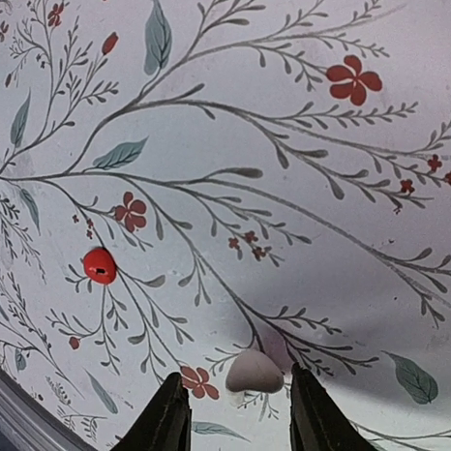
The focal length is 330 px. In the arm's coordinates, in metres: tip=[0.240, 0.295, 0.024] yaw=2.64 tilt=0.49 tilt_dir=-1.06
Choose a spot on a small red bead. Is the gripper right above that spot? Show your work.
Small red bead: at (101, 269)
Where the gripper would land: (254, 362)
Gap right in the picture ~ -0.067 m
Gap up in the picture ~ 0.025 m
Picture right, in the arm's axes = (cos(yaw), sin(yaw)) = (cos(2.64), sin(2.64)) = (-0.877, 0.481)
Picture up, in the arm's axes = (-sin(yaw), cos(yaw)) = (-0.481, -0.877)
Move = gap right * picture right + gap up * picture up = -0.067 * (-0.877, 0.481) + 0.025 * (-0.481, -0.877) = (0.047, -0.054) m
New position = tip + move = (0.240, 0.295) + (0.047, -0.054) = (0.287, 0.241) m
Distance to move = sqrt(0.047**2 + (-0.054)**2) = 0.072 m
Lined up (within 0.02 m)? 0.072 >= 0.02, so no
